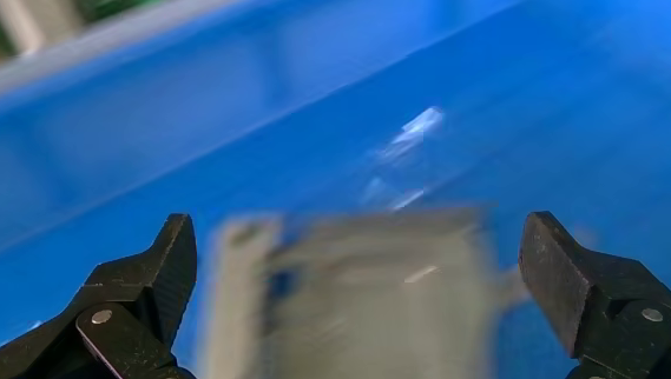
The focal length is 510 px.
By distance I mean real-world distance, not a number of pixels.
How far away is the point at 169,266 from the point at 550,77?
268mm

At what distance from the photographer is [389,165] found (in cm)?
28.4

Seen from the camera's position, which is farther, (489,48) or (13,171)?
(489,48)

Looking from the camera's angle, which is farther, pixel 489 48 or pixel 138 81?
pixel 489 48

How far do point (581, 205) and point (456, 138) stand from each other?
2.93 inches

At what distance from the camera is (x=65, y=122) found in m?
0.254

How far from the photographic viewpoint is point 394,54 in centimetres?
33.8

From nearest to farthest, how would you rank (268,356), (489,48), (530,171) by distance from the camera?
(268,356) < (530,171) < (489,48)

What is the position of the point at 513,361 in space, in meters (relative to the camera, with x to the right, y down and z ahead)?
(0.072, 0.070, 0.209)

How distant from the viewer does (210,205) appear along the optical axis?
27.9cm

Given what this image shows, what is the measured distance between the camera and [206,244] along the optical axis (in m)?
0.261

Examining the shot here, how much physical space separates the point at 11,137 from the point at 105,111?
45 millimetres

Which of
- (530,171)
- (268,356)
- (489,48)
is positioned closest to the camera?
(268,356)

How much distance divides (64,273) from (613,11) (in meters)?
0.349

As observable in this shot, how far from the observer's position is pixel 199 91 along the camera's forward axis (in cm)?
28.3

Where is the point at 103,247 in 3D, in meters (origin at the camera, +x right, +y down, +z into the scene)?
(-0.123, 0.031, 0.267)

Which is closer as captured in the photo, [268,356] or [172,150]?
[268,356]

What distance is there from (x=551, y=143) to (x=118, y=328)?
248 mm

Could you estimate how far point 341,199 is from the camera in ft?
0.895

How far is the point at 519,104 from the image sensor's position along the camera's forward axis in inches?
11.97

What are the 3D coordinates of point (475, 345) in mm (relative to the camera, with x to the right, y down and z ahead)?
(58, 65, 213)

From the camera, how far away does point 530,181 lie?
0.267 meters

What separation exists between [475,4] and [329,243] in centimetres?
20.4
